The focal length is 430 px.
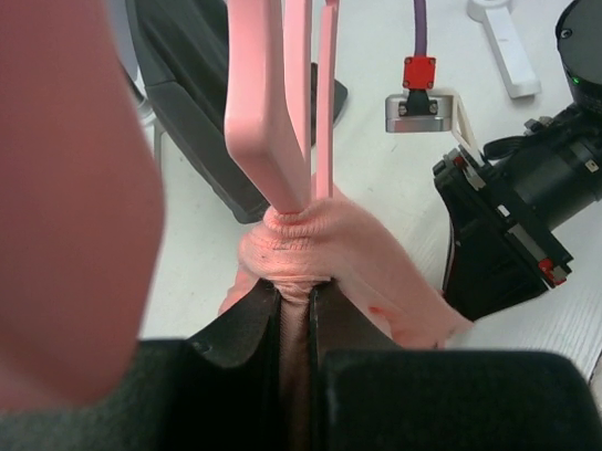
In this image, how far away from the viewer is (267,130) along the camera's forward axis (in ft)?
0.24

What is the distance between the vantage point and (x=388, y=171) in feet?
1.64

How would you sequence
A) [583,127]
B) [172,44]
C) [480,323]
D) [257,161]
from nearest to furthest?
1. [257,161]
2. [583,127]
3. [172,44]
4. [480,323]

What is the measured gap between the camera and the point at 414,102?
260mm

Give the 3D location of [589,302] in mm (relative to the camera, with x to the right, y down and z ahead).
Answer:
(266, 71, 385)

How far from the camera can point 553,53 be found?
52.2cm

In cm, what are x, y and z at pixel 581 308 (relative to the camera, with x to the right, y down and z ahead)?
(25.8, 7.7, 38.4)

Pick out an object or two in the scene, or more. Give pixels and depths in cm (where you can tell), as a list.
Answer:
- t-shirt (336, 255): 12.4 cm
- hanger (265, 111)

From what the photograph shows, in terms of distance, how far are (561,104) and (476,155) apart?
32.4cm

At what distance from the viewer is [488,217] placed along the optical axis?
0.26 meters

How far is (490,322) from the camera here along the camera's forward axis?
398mm

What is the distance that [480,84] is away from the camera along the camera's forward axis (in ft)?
1.74

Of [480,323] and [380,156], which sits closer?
[480,323]

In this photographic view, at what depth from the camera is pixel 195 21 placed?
17.00 inches

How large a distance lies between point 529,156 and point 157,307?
40.1cm

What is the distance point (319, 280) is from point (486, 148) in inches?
7.72

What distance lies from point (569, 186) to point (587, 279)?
0.660ft

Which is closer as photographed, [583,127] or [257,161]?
[257,161]
